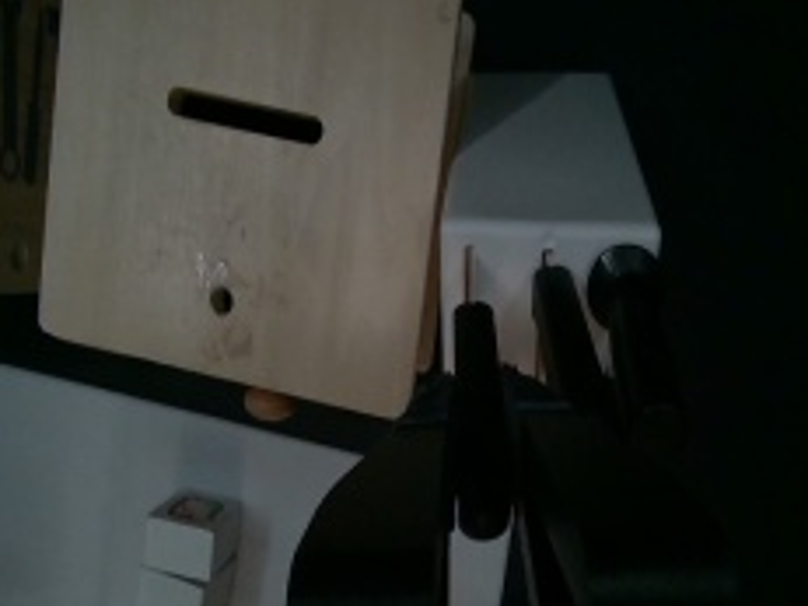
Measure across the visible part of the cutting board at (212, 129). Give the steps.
Physical size ≈ 14.5 cm
Edges: (57, 113), (443, 153)
Size in pixels = √((443 - 57)² + (153 - 113)²) = 388 px
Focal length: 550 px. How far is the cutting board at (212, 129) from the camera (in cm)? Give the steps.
Distance = focal length × physical size / size in pixels = 550 × 14.5 / 388 = 20.6 cm
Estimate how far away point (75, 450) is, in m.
0.327
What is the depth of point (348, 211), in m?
0.199
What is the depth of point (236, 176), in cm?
20.1
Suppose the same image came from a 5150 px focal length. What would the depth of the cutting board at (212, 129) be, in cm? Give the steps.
Distance = focal length × physical size / size in pixels = 5150 × 14.5 / 388 = 192.5 cm
